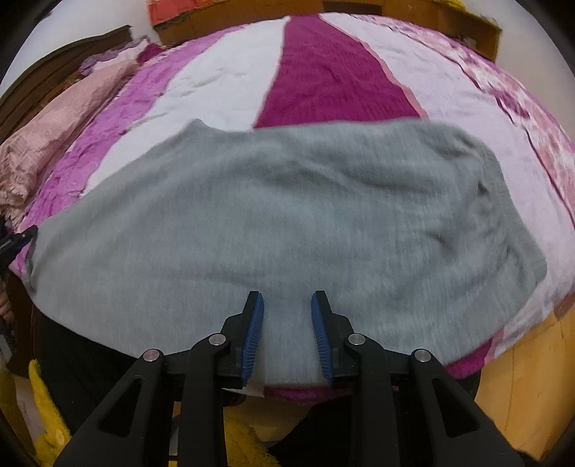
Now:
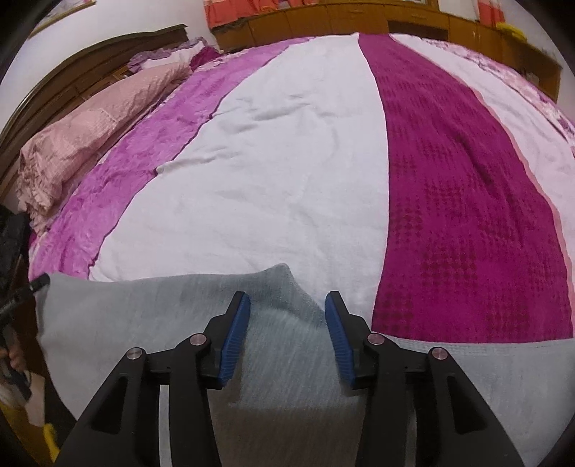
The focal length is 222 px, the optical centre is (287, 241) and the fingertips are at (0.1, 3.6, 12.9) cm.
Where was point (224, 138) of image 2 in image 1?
[173, 101]
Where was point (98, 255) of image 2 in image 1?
[85, 187]
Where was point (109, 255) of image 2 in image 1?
[95, 181]
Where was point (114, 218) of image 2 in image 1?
[95, 166]
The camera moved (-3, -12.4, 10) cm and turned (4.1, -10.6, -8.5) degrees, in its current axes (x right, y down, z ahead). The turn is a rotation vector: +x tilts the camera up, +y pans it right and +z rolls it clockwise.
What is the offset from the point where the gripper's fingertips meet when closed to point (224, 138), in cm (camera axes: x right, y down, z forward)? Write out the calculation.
In image 1: (173, 101)
Lens distortion: too large to triangulate
Estimated depth ≈ 25.3 cm
Right of the camera ≈ -8.0 cm
Down from the camera ≈ -13.1 cm
Offset = (right, down, depth) - fingertips = (-8.0, -13.1, 25.3) - (0.1, 3.6, 12.9) = (-8.1, -16.7, 12.4) cm
Between the fingers? no
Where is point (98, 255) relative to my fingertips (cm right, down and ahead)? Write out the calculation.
In image 1: (85, 187)
Lens distortion: too large to triangulate
Estimated depth ≈ 18.7 cm
Right of the camera ≈ -21.9 cm
Down from the camera ≈ 1.6 cm
Offset = (right, down, depth) - fingertips = (-21.9, 1.6, 18.7) - (0.1, 3.6, 12.9) = (-22.0, -2.0, 5.8) cm
Between the fingers? no
